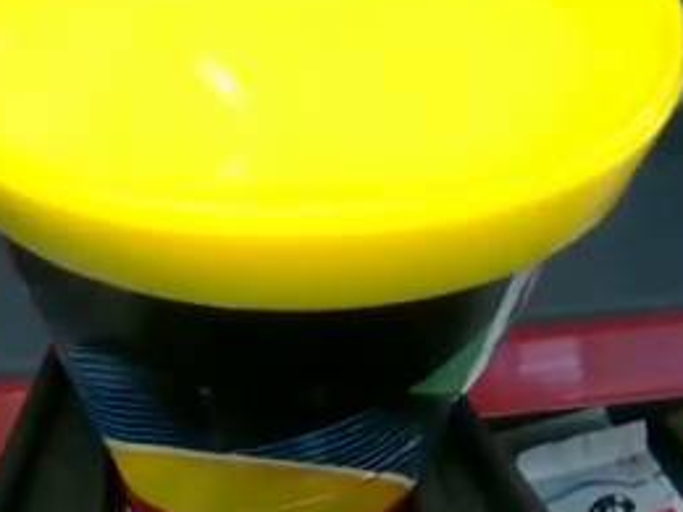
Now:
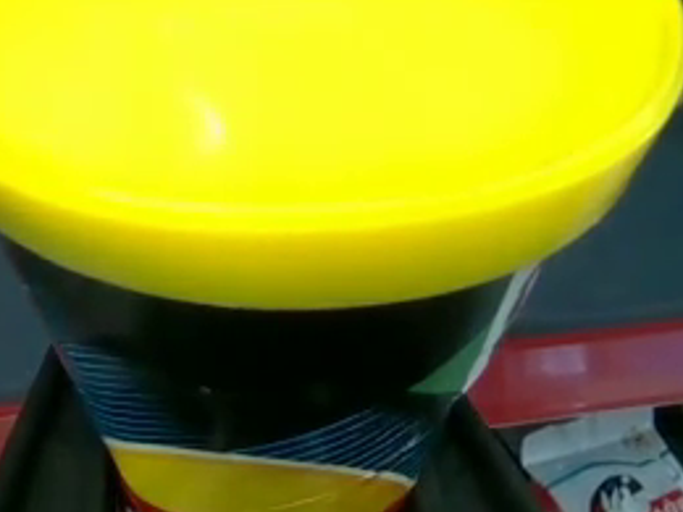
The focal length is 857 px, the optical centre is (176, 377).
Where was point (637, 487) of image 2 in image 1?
[630, 506]
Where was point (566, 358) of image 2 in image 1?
[559, 351]
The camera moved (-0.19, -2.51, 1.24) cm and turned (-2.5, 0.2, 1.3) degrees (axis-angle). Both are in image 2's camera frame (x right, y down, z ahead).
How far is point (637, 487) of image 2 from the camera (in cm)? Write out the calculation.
In image 1: (630, 506)
Lens distortion: small
Without the rotation = (630, 506) rotated by (2.5, -0.2, -1.3) degrees = (626, 458)
Shift in y = 458 - 487 = -29 px
Pixels from centre = 458 - 377 = 81 px
Depth = (focal length * move down - pixels from centre * move ahead) / shift = (857 * (-2.51) - 81 * 1.24) / (-29) = (-2151.07 - 100.44) / (-29) = -2251.51 / (-29) = 77.6 cm
